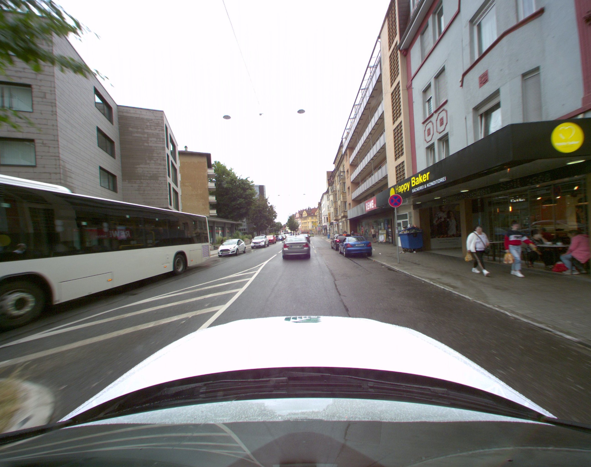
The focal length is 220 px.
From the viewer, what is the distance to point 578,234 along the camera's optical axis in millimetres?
6055

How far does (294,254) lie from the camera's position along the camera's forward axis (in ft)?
41.6

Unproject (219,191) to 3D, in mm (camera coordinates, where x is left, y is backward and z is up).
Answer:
(19692, -54425, 9766)

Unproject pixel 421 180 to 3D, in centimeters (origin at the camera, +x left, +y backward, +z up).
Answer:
(-482, -872, 202)

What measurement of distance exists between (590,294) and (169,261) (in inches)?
489

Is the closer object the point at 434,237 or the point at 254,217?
the point at 434,237

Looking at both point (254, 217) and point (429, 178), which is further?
point (254, 217)

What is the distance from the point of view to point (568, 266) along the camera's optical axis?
610 cm

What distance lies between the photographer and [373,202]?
779 inches

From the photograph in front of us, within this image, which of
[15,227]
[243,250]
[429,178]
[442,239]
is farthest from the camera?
[243,250]

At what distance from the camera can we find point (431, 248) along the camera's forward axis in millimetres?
13694

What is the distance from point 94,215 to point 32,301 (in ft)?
10.7

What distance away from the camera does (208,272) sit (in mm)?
10056

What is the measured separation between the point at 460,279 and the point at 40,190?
35.8 feet

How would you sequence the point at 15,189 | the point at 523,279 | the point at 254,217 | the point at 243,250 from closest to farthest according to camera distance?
the point at 15,189 → the point at 523,279 → the point at 243,250 → the point at 254,217

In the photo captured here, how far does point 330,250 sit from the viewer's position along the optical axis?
1859cm

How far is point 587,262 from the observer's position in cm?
555

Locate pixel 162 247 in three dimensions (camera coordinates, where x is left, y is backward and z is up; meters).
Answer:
(5.59, -8.99, -0.63)

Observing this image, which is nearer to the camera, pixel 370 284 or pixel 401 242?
pixel 370 284

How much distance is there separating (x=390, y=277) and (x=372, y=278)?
2.09ft

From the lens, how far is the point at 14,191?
15.1 feet

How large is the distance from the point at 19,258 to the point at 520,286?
1136 centimetres

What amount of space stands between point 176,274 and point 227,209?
45108mm
